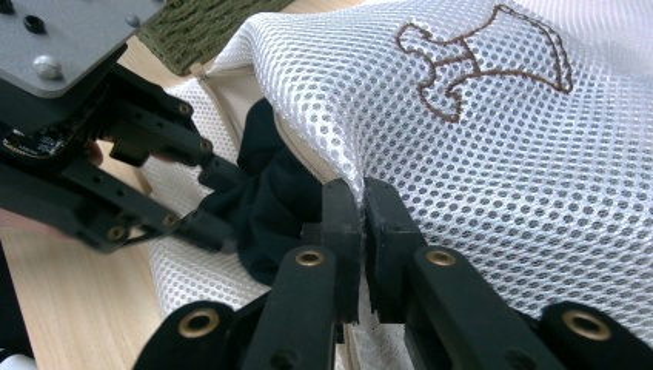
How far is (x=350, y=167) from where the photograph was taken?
111mm

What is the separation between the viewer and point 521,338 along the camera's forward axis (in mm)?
50

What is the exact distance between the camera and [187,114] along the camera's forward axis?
0.18m

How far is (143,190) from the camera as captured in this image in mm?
245

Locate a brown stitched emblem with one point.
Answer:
(485, 53)

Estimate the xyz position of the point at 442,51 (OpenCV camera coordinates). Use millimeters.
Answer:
(62, -70, 177)

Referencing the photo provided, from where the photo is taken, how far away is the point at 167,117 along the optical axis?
175mm

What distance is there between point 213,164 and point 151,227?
1.90 inches

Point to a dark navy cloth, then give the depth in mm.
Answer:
(270, 191), 170 mm

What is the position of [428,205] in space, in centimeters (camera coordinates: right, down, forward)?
(4.5, 0.9, 14.6)

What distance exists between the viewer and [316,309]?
57 millimetres

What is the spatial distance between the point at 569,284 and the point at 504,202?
0.04 meters

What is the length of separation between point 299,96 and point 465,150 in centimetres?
8.9

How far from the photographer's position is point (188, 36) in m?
0.27

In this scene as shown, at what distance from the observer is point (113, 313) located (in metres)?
0.20

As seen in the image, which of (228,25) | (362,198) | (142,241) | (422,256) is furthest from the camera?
(228,25)

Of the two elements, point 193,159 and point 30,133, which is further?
point 193,159

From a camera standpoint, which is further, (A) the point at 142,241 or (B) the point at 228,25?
(B) the point at 228,25

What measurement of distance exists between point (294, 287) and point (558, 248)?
120 millimetres
